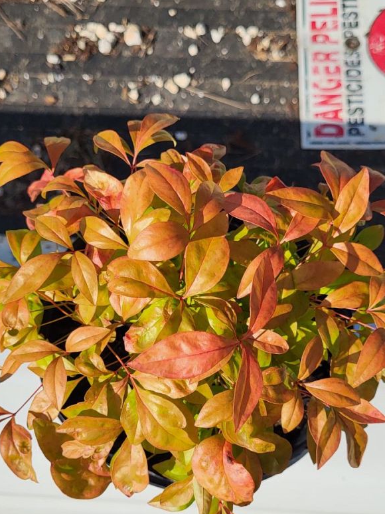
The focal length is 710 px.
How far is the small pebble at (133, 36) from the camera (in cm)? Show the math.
Opposite edges: (131, 23), (131, 46)
Real span ≈ 2.1 cm
Span in pixels = 46 - 23 = 23 px
Distance from the camera = focal length * real span / span in pixels = 710 * 2.1 / 23 = 64.8 cm
